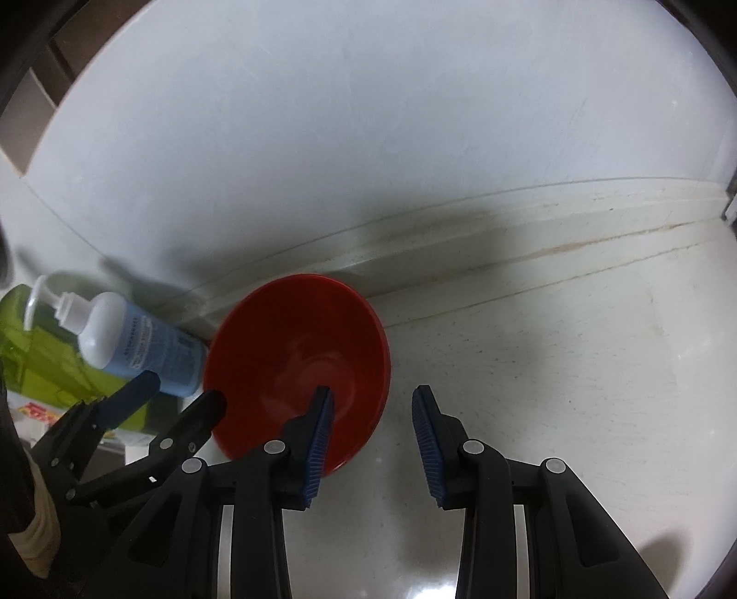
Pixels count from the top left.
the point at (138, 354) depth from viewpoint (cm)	15.7
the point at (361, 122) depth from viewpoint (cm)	11.2
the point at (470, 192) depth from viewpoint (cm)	15.9
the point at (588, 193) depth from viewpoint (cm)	15.1
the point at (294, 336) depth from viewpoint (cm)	19.5
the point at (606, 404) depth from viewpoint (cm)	13.6
